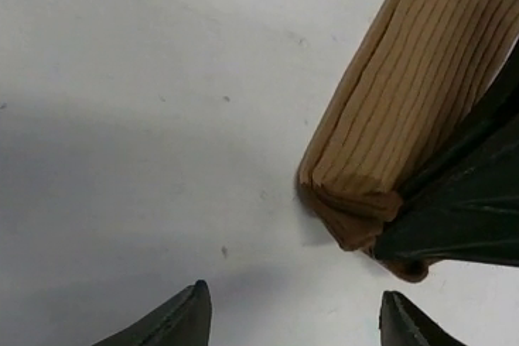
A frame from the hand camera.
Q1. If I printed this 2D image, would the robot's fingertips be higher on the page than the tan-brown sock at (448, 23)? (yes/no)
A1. No

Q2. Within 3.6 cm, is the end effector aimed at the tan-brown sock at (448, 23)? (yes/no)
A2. No

